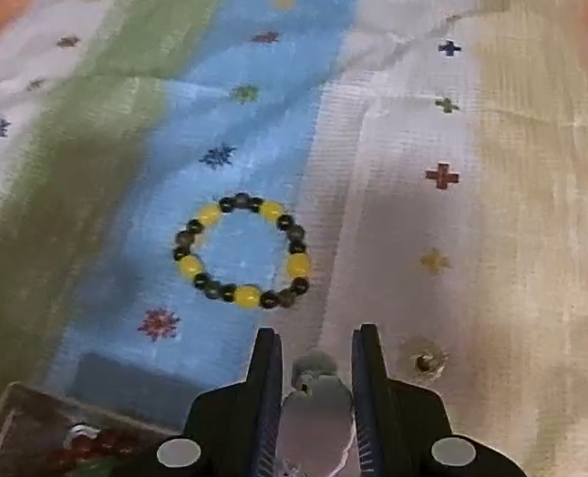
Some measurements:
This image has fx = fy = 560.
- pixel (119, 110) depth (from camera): 0.390 m
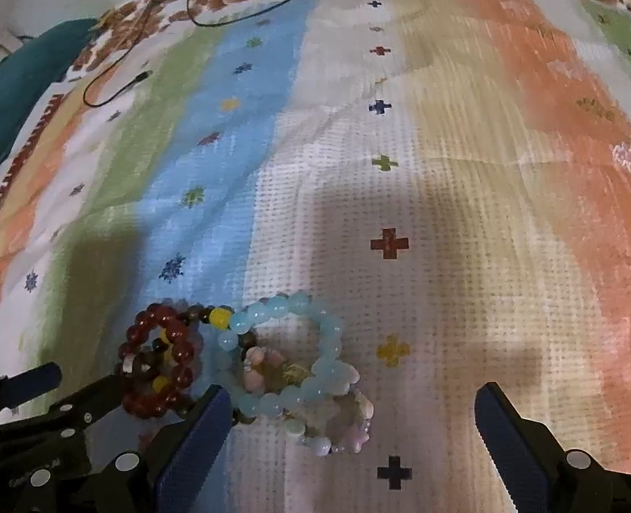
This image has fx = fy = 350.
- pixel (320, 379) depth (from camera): 0.159 m
